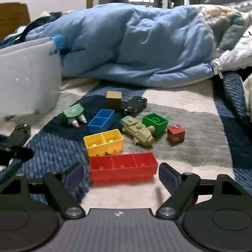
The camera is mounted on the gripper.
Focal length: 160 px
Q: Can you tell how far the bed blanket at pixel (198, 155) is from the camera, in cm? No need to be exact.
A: It's 20 cm away.
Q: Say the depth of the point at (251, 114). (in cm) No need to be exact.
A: The depth is 22 cm.
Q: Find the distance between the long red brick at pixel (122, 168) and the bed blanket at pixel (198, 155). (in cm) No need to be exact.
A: Somewhere around 11 cm.
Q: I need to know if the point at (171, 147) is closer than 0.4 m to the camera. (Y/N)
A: Y
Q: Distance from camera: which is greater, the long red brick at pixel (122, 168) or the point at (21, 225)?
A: The long red brick at pixel (122, 168) is further away.
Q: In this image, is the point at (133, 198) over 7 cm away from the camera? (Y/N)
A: Y
